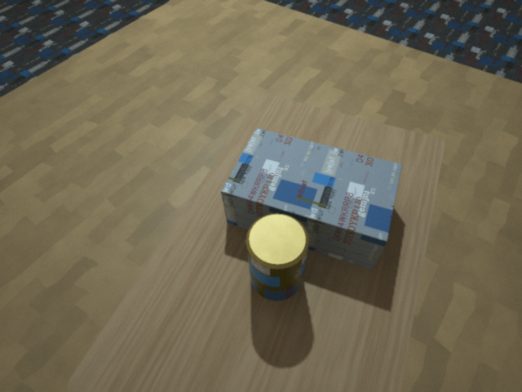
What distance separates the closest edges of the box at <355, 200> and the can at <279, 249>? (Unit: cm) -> 2.0
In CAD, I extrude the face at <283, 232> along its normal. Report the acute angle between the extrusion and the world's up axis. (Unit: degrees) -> 0
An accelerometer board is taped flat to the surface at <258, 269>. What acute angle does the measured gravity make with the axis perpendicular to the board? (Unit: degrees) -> 90
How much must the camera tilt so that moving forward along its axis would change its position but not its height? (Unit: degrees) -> 54
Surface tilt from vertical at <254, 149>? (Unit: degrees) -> 90
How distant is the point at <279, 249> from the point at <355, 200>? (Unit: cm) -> 13.8
